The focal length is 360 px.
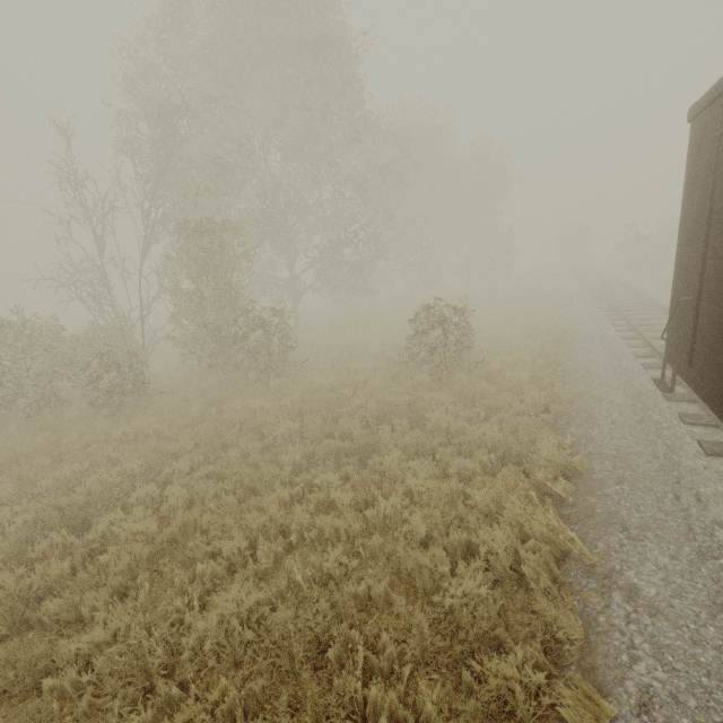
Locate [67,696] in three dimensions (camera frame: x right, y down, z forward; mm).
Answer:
(-2995, 3409, 3680)

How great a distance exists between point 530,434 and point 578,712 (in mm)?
4648

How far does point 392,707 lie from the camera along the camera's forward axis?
3092 mm

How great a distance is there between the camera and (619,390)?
811 cm

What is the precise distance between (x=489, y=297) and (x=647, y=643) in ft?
80.1

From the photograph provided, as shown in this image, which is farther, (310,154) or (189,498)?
(310,154)

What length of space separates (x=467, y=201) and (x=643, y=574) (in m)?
31.1

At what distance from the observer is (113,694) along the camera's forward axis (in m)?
3.32

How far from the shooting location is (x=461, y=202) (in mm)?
28312

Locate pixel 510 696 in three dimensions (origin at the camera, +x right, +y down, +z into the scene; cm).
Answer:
(124, 279, 301)

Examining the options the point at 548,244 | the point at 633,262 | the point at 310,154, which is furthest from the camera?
the point at 548,244

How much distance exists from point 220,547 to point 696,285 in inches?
291

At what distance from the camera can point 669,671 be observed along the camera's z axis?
287 centimetres

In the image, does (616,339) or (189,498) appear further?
(616,339)

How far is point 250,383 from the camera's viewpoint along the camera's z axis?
1240 centimetres

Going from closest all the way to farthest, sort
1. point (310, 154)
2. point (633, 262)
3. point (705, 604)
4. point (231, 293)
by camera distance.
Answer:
point (705, 604) < point (231, 293) < point (310, 154) < point (633, 262)

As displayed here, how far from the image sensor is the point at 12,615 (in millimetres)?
4418

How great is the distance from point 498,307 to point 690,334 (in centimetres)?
1601

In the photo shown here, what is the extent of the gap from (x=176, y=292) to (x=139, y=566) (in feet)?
30.9

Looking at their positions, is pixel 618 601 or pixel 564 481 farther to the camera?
pixel 564 481

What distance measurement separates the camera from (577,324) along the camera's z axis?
14.7 metres

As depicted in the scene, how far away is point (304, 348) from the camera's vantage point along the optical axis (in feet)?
55.1

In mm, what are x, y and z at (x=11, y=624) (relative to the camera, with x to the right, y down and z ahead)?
(-4156, 3122, 4297)
